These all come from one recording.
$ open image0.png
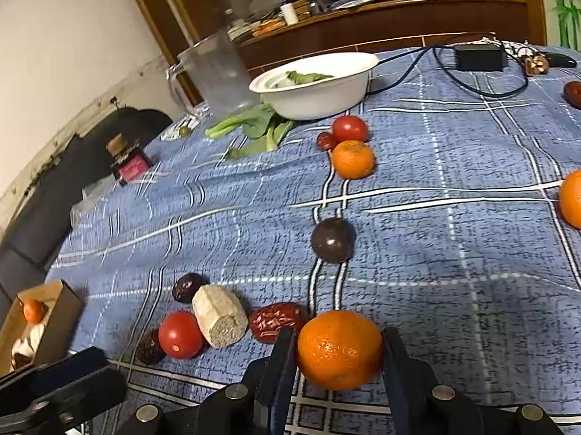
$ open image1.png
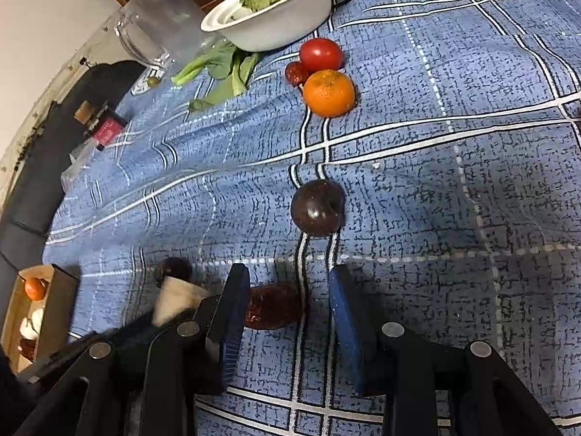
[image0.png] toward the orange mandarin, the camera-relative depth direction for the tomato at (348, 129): closer
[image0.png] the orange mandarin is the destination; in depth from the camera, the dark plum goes closer
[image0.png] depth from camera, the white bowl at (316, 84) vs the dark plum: farther
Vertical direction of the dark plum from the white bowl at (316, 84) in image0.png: down
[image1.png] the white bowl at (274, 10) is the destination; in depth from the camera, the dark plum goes farther
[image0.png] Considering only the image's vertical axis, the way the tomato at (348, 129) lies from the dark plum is up.
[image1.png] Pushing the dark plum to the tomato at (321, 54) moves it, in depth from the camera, farther
